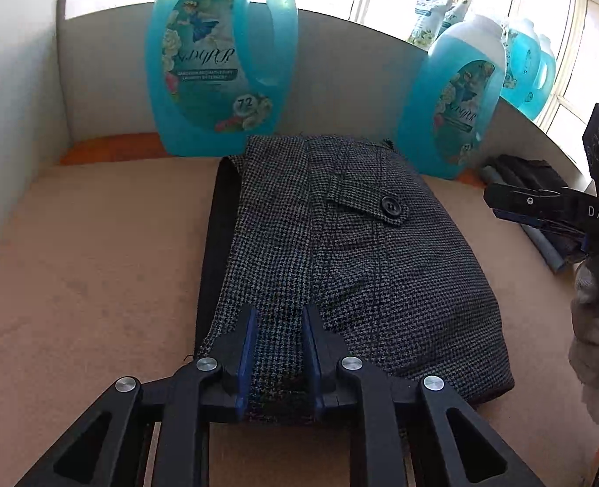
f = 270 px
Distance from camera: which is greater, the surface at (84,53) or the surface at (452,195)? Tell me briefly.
The surface at (452,195), by depth.
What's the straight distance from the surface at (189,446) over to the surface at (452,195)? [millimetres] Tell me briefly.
Just about 415 millimeters.
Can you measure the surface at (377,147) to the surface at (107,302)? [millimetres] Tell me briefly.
Straight line: 259 millimeters.
